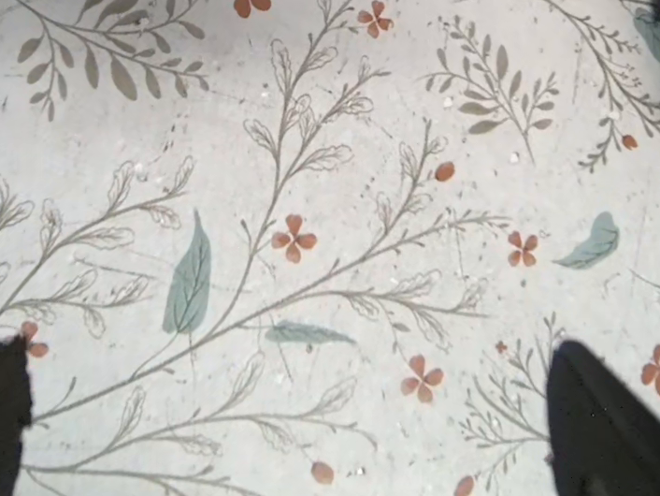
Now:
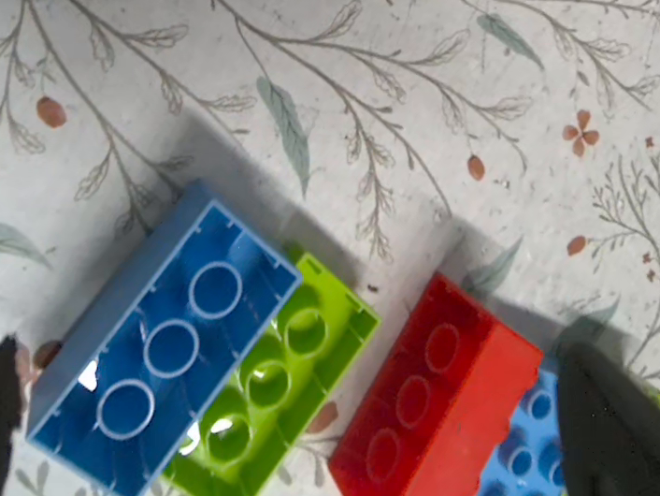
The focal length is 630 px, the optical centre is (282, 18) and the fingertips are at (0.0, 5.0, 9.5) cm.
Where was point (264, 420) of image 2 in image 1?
out of view
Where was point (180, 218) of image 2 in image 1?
out of view
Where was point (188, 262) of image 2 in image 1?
out of view
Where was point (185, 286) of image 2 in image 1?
out of view
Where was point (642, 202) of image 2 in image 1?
[520, 408]
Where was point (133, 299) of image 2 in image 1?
out of view
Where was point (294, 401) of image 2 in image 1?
out of view
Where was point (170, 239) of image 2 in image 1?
out of view
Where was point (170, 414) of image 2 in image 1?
out of view
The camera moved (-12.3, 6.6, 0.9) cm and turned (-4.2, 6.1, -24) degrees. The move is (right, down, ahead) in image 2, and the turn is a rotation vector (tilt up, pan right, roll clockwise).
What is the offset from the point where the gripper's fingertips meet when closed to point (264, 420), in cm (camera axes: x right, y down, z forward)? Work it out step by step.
Match in image 1: out of view, so can't triangulate
Depth ≈ 17.2 cm
Right of the camera ≈ -0.5 cm
Down from the camera ≈ 10.3 cm
From the fingertips = (right, down, depth) - fingertips = (-0.5, 10.3, 17.2) - (0.0, 5.0, 9.5) = (-0.5, 5.3, 7.7) cm
Would the fingertips close on that exact spot? no
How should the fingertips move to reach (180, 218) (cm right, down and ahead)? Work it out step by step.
Match in image 1: out of view, so can't triangulate
Depth ≈ 15.5 cm
Right of the camera ≈ -2.5 cm
Down from the camera ≈ 4.6 cm
From the fingertips = (right, down, depth) - fingertips = (-2.5, 4.6, 15.5) - (0.0, 5.0, 9.5) = (-2.5, -0.4, 6.0) cm
Would the fingertips close on that exact spot? no
